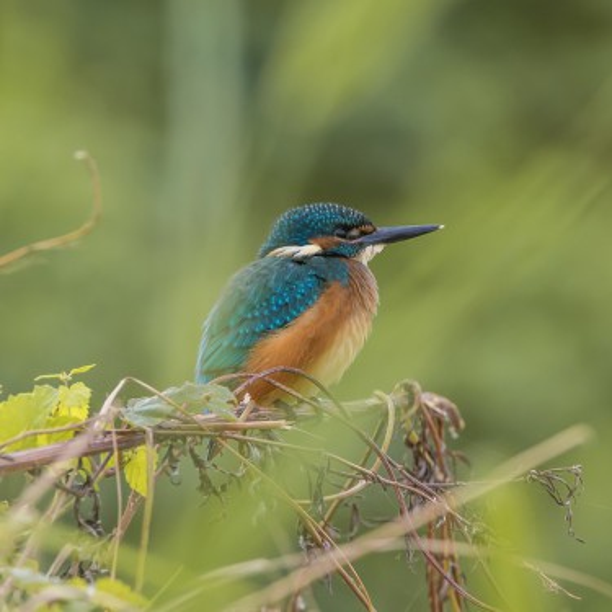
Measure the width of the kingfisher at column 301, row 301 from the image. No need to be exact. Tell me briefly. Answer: About 54 mm, judging by the image.
